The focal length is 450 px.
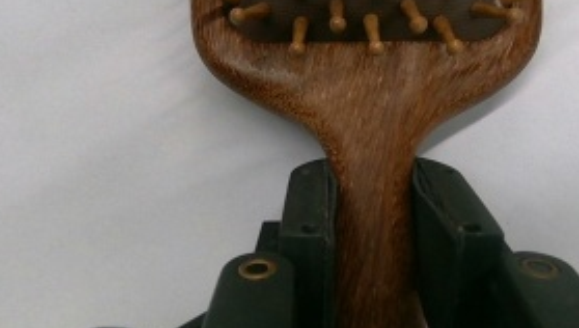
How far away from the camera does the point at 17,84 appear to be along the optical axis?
130 millimetres

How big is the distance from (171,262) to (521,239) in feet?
0.28

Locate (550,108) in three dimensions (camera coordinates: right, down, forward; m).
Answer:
(0.066, -0.014, 0.109)

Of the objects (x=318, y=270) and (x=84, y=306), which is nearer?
(x=318, y=270)

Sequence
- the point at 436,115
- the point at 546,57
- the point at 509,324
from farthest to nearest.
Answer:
1. the point at 546,57
2. the point at 436,115
3. the point at 509,324

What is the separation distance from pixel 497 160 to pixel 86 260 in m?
0.11

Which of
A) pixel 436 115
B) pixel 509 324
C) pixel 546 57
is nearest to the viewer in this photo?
pixel 509 324

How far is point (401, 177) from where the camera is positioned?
88 millimetres

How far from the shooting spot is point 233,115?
0.12 m

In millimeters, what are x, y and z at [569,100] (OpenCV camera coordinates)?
(71, -16, 109)

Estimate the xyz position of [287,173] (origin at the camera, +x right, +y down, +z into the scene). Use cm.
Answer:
(0.0, 0.2, 11.5)

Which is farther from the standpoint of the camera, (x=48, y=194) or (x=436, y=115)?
(x=48, y=194)

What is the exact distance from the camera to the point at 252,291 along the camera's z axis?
0.06 m

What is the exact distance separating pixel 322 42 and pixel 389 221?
3.9 cm

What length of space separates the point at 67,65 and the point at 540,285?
126 millimetres

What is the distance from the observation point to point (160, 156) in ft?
0.40

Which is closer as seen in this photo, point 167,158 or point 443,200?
point 443,200

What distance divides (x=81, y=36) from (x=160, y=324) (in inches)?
3.20

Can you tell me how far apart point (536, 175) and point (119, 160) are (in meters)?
0.11

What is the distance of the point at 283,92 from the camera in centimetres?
9.2

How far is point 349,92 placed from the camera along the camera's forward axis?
91 mm

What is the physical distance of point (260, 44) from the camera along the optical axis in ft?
0.31

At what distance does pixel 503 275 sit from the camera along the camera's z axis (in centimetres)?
6.6
